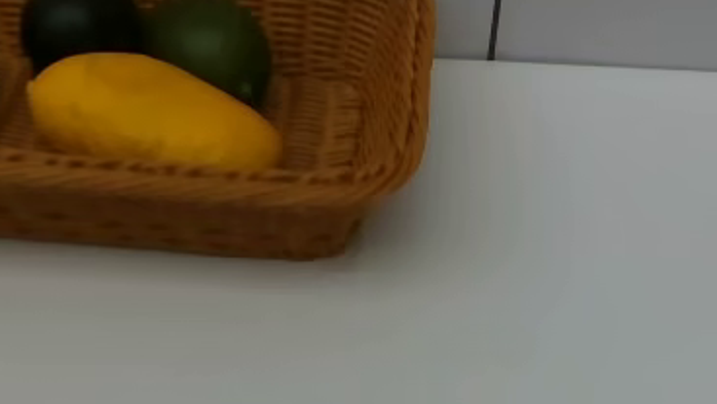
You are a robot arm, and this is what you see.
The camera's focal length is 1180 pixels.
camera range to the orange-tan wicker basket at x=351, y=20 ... 0.646 m
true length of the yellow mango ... 0.112 m
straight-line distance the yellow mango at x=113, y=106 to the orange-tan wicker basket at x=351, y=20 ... 0.167 m
